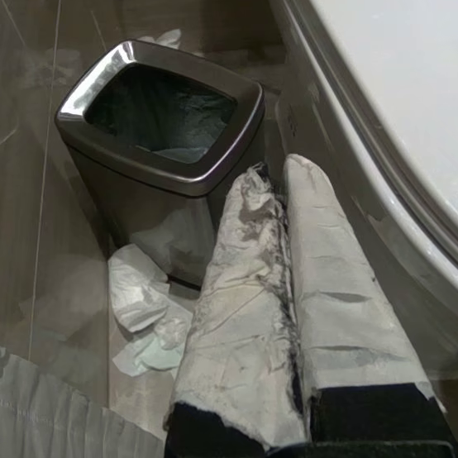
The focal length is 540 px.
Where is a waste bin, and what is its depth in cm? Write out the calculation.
Position in the image: (160, 112)
Endpoints: (111, 233), (197, 57)
Span in the image = sqrt((197 - 111)**2 + (233 - 57)**2) = 196 px
Actual span ~ 29.4 cm
Distance from the camera = focal length * actual span / span in the image = 540 * 29.4 / 196 = 81.0 cm
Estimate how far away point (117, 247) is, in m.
0.879
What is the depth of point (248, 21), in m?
1.092
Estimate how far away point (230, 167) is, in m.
0.626
